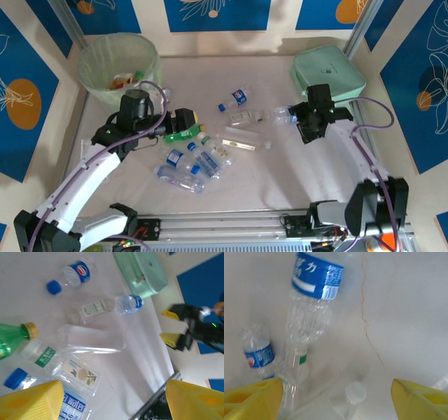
Operator: Give the depth of point 357,371 relative to the camera. Measure in inches. A rough figure will do. Format: JSON
Robot: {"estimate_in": 9}
Operator: If I'm looking through this camera, how far away is the blue-labelled bottle at pixel 315,287 in inches? A rough figure will do. Format: JSON
Robot: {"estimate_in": 6}
Operator: what is distance between point 402,341 and point 316,313
Measure in inches. A rough figure will do. Format: JSON
Robot: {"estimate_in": 5}
Operator: Where along the depth axis is point 402,341, counting from the camera in inches? A rough figure will do. Format: JSON
Robot: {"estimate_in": 7}
Operator: In this picture, how far from the camera is point 311,292 in inches? A rough figure will do. Format: JSON
Robot: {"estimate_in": 7}
Operator: Which is further into the scene, point 350,330 or point 316,313? Format: JSON
Robot: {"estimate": "point 350,330"}
Operator: What's the camera depth reading for point 437,267 in inches? A rough figure will do. Format: JSON
Robot: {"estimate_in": 6}
Operator: Distance of point 366,399 from the lens in inches? A rough figure will do. Format: JSON
Robot: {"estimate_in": 10}
